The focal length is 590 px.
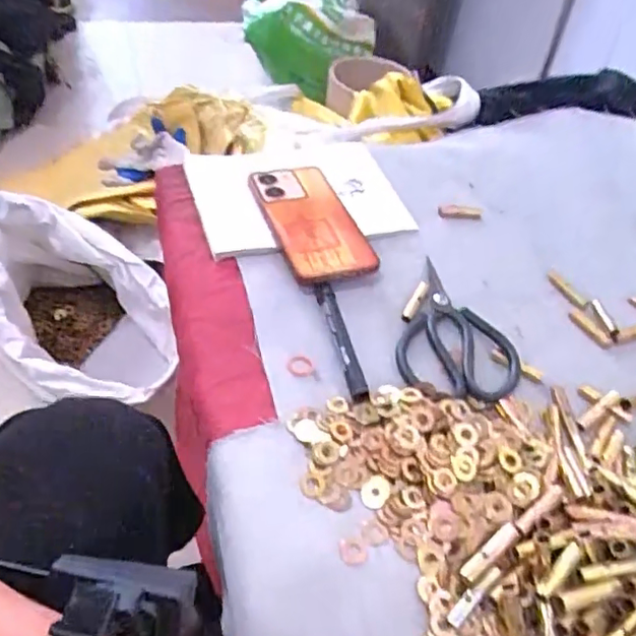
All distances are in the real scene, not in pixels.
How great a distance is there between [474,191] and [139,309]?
445 millimetres

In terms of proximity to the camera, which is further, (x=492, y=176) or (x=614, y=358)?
(x=492, y=176)

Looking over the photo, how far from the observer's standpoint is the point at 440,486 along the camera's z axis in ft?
1.264

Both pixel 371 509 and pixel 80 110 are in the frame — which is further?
pixel 80 110

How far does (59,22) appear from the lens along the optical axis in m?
1.264

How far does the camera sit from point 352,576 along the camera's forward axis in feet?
1.164

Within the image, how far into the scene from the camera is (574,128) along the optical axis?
2.181 ft

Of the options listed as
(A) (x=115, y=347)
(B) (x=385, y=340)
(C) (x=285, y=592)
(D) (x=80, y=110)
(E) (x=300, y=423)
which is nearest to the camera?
(C) (x=285, y=592)

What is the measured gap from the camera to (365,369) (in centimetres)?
44.6

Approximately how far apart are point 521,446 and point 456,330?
0.376 feet

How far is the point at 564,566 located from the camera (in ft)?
1.133

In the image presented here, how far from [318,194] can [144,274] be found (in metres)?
0.284

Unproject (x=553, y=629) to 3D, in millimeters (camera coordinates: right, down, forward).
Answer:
(130, 173, 329)

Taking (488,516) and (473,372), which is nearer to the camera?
(488,516)

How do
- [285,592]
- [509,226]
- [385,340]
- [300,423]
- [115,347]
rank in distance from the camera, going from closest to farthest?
[285,592], [300,423], [385,340], [509,226], [115,347]

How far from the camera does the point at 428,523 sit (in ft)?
1.229

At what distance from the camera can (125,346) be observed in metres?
0.938

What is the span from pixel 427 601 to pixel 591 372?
0.238m

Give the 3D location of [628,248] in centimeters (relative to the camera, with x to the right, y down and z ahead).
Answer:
(30.4, -6.8, 58.0)

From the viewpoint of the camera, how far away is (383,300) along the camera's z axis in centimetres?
50.4

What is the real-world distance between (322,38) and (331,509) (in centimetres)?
113.9

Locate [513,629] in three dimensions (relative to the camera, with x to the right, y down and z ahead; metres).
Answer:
(0.114, 0.182, 0.346)

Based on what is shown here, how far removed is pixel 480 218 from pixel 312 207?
16.9 cm
